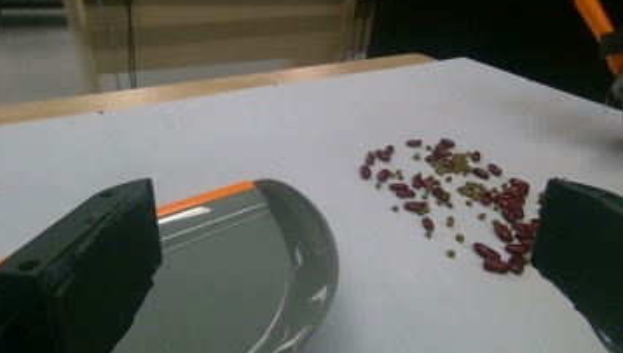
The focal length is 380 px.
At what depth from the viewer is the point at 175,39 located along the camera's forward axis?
56.78 inches

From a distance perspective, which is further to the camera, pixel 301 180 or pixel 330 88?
pixel 330 88

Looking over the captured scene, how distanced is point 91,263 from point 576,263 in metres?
0.096

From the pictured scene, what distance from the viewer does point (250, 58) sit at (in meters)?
1.639

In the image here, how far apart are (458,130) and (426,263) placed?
0.735ft

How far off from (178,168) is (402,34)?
4.108 feet

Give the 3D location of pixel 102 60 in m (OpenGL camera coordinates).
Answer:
(-0.754, 0.417, -1.352)

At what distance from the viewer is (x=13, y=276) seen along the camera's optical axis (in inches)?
2.06

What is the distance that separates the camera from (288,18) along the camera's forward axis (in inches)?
64.71

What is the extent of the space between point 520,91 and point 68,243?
609mm

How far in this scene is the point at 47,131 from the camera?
0.324 m

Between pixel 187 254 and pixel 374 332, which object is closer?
pixel 374 332

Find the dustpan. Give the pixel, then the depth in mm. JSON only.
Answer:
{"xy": [224, 282], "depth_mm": 204}

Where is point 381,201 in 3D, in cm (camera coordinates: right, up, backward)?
(5.2, -1.9, -28.7)

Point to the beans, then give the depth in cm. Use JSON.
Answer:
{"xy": [444, 193], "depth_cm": 29.9}

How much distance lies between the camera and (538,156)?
37.8 cm

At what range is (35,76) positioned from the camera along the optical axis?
7.096 ft

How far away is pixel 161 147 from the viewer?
0.321 meters
